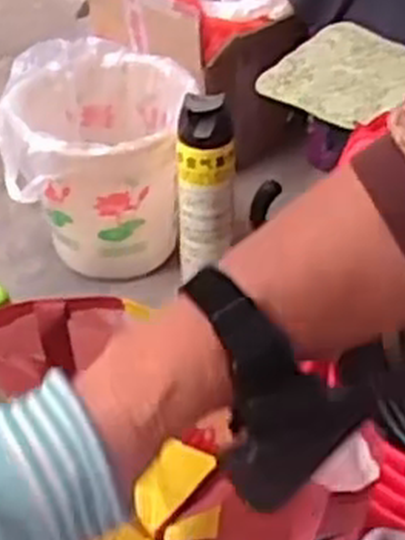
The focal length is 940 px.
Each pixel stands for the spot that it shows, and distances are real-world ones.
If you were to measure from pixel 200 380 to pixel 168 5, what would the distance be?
879 mm

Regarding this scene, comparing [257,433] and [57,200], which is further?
[57,200]

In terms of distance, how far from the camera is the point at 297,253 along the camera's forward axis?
0.428m

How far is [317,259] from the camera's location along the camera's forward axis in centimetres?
42.8

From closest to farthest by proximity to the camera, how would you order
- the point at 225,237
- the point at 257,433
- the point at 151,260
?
1. the point at 257,433
2. the point at 225,237
3. the point at 151,260

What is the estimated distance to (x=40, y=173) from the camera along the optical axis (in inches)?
42.00

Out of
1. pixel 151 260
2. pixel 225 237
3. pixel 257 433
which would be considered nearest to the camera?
pixel 257 433

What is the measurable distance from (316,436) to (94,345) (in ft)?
1.216

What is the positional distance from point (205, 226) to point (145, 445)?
0.688m

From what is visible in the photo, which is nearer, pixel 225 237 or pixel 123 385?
pixel 123 385

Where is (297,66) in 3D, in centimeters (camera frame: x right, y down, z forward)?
(10.0, -21.3, 98.5)

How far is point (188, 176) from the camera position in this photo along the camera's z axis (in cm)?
105.7

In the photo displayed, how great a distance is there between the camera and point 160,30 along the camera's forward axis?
1.270 metres

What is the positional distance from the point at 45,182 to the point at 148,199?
0.134m

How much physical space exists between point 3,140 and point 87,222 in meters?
0.143

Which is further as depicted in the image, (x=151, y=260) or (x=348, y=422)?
(x=151, y=260)

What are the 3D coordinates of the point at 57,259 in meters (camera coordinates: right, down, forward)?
(-0.190, -0.014, 1.232)

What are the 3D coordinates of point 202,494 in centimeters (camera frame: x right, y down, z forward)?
(-0.2, 14.7, 65.1)

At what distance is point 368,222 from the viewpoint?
421mm

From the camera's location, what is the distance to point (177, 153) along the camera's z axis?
3.422 ft

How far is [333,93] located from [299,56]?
0.072 m

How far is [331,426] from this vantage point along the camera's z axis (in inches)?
17.29

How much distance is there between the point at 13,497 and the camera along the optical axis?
1.308 feet
